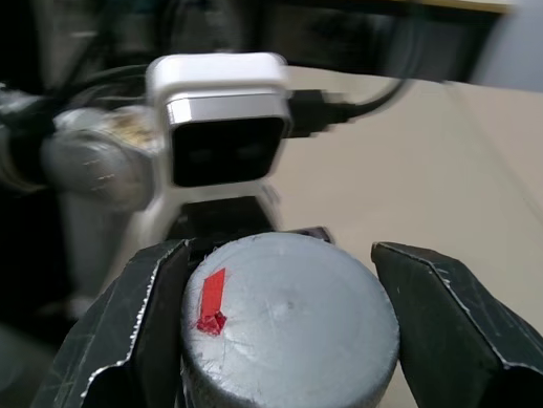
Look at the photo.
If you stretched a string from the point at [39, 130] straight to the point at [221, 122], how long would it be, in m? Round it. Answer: 0.19
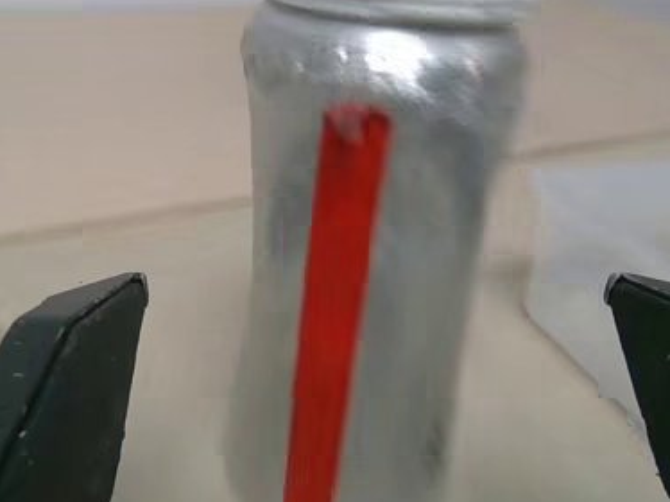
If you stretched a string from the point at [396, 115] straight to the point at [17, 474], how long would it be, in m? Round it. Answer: 0.06
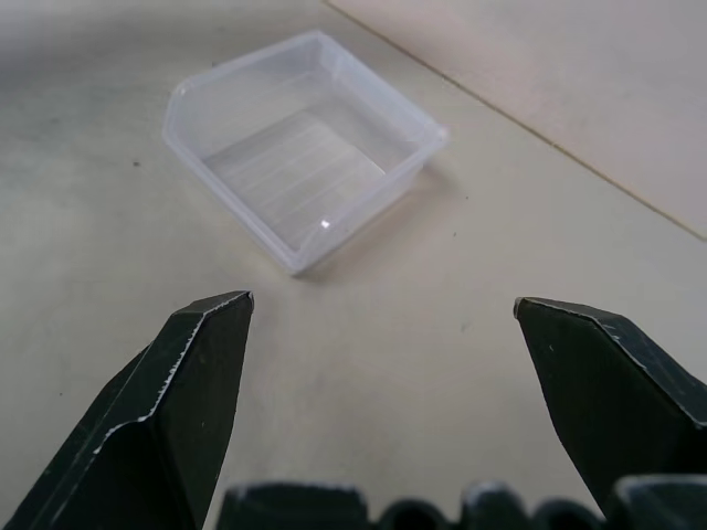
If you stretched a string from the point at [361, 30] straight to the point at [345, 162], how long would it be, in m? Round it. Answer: 0.14
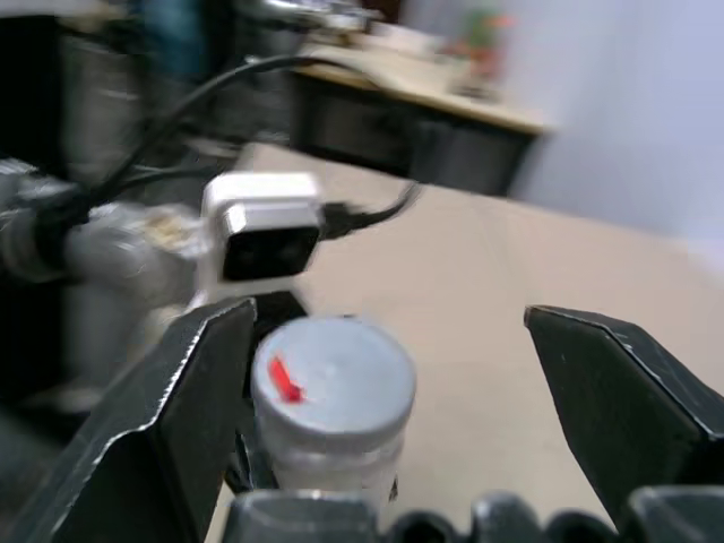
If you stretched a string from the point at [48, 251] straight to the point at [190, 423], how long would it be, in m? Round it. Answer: 0.29
